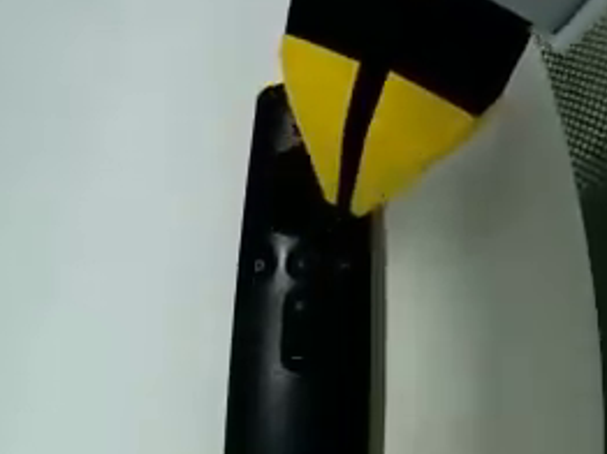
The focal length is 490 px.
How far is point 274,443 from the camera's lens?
11.9 centimetres

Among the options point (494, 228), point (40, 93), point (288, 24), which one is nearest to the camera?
point (288, 24)

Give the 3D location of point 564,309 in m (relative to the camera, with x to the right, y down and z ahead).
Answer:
(0.087, 0.026, 0.146)

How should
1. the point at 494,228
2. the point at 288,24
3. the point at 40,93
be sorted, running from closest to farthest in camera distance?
the point at 288,24 → the point at 494,228 → the point at 40,93

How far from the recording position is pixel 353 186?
131 mm

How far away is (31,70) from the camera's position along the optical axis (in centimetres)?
18.6

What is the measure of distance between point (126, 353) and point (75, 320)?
2.1 centimetres

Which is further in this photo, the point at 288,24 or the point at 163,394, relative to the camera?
the point at 163,394

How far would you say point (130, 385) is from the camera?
133 mm

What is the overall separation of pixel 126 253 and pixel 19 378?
0.054 m

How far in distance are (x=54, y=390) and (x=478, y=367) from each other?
0.427 feet

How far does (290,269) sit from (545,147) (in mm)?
113

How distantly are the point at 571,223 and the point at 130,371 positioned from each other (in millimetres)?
157

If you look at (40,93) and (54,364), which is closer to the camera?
(54,364)

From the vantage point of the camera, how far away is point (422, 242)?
6.08 inches

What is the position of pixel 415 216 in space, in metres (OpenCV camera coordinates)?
(0.037, -0.004, 0.158)

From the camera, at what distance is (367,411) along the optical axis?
125 millimetres

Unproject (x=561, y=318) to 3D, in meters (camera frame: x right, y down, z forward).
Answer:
(0.086, 0.029, 0.144)

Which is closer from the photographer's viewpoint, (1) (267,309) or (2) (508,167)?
(1) (267,309)

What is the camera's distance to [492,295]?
0.147m

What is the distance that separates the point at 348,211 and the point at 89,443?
103mm

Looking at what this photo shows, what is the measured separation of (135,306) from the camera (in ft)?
0.469

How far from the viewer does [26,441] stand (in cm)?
12.3
